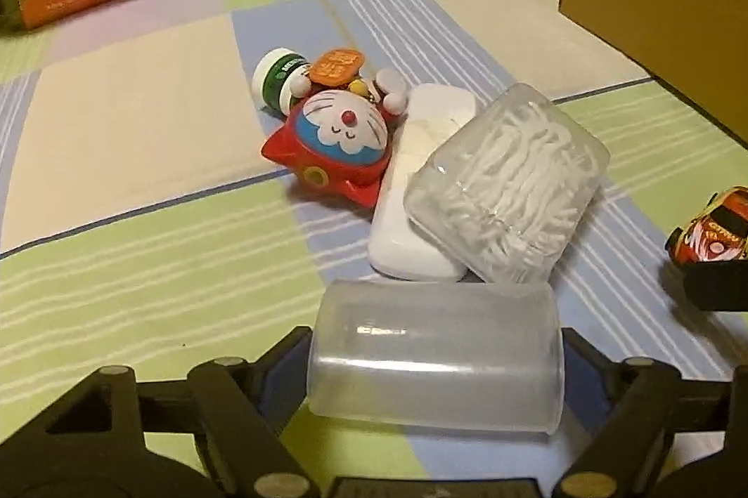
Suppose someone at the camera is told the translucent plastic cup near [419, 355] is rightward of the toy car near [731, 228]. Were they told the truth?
no
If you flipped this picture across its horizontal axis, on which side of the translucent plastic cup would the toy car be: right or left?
right
